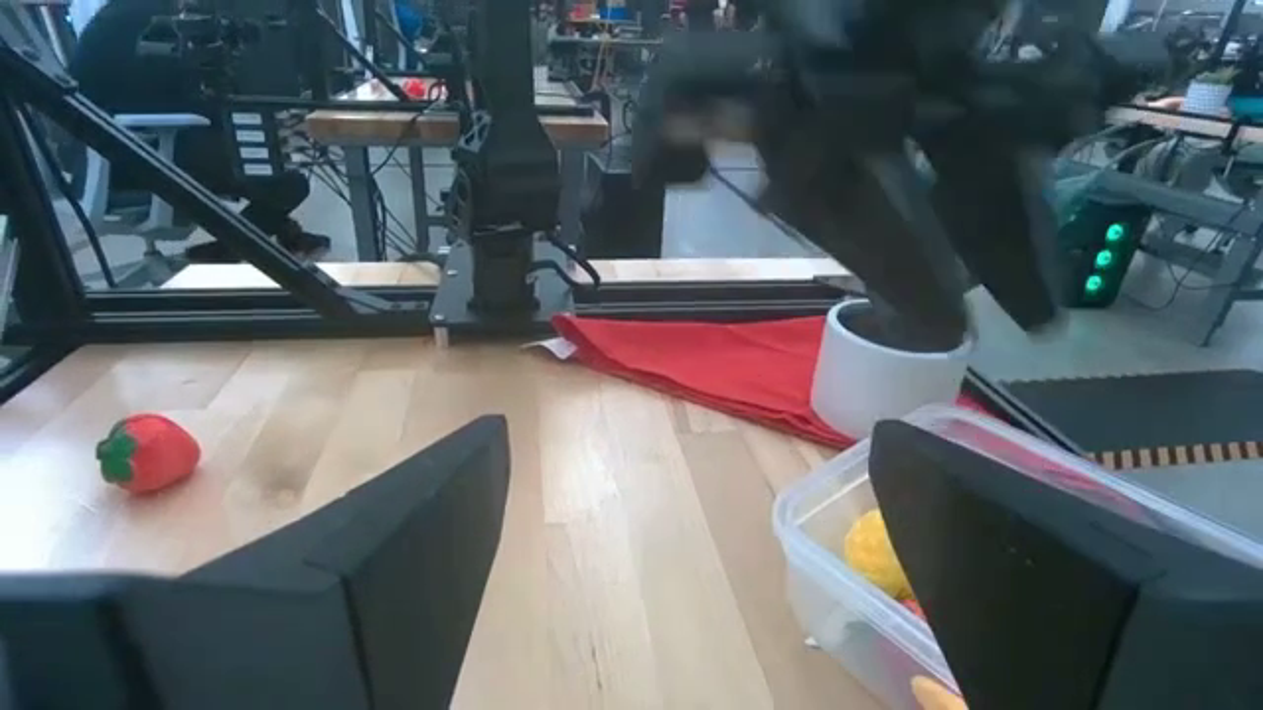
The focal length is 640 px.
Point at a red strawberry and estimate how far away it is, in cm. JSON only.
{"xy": [147, 452], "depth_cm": 35.9}
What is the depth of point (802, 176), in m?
0.198
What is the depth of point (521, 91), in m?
0.499
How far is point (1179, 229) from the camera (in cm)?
282.1
